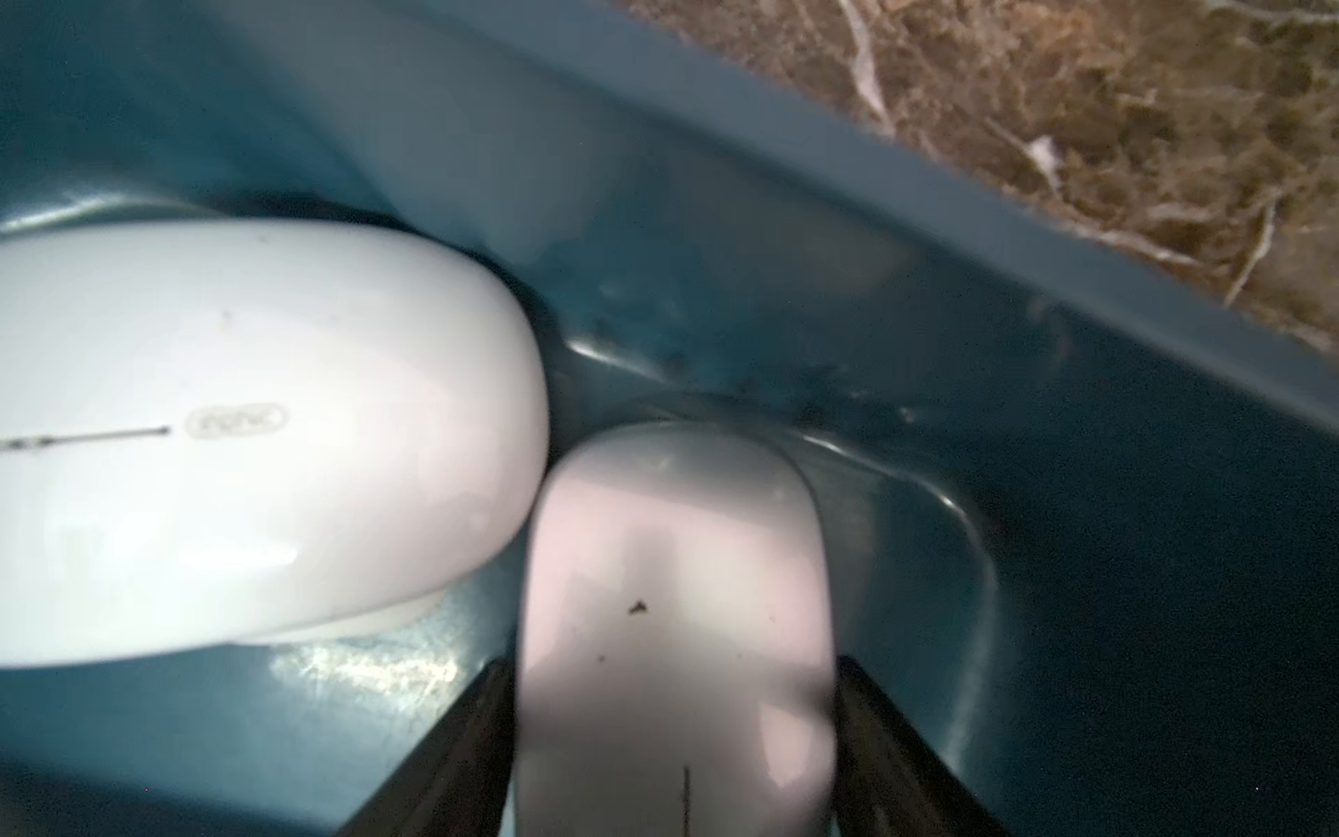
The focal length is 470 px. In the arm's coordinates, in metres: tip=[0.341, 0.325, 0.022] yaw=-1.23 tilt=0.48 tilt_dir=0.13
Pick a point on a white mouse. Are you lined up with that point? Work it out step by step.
White mouse: at (276, 411)
Spot straight below the gripper: (667, 687)
Error right in the image: about -0.056 m
Error up in the image: about 0.051 m
Image right, in the arm's axes = (cos(yaw), sin(yaw)) = (cos(-1.23), sin(-1.23)) = (0.334, -0.942)
Image up, in the arm's axes = (-sin(yaw), cos(yaw)) = (0.942, 0.334)
Move = error right * image right + error up * image up = -0.056 * (0.334, -0.942) + 0.051 * (0.942, 0.334) = (0.029, 0.070) m
Target = tip + move = (0.341, 0.325) + (0.029, 0.070) = (0.370, 0.395) m
Length of the move = sqrt(0.029^2 + 0.070^2) = 0.076 m
Lined up (within 0.02 m)? 0.076 >= 0.02, so no
